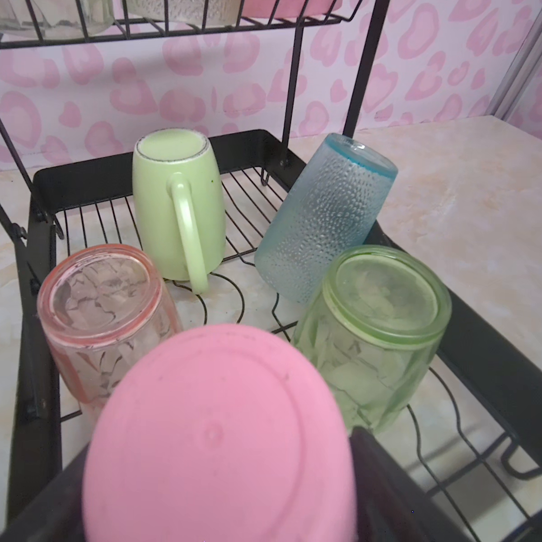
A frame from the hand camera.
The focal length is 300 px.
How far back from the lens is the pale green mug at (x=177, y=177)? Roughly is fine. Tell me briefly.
Close to 22 centimeters.
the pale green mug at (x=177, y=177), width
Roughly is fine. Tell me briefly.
Looks like 7 centimeters.
